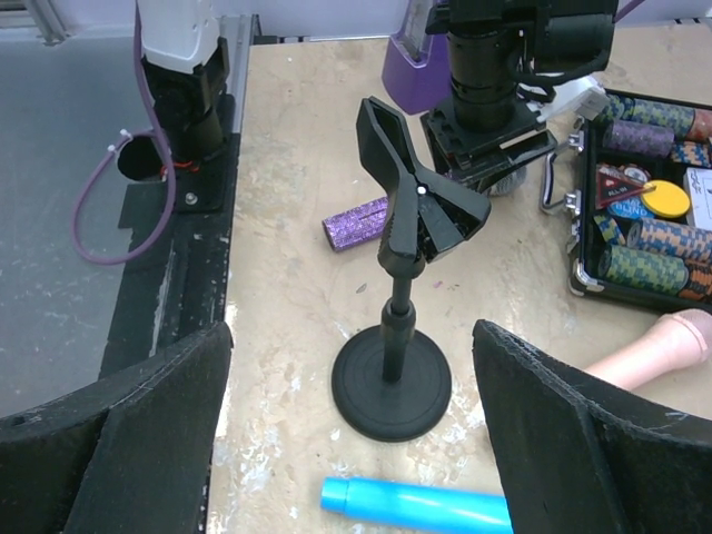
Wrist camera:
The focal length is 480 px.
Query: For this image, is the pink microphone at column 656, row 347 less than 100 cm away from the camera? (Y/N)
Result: Y
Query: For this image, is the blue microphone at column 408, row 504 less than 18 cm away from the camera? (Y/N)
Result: N
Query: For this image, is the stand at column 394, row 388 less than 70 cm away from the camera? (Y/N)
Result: Y
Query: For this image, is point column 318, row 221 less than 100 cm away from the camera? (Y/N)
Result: Y
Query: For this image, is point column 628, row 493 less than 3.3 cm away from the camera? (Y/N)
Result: N
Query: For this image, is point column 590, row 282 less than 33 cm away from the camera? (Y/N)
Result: N
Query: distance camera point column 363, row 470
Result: 40.8 cm
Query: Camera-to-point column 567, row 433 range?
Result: 8.2 cm
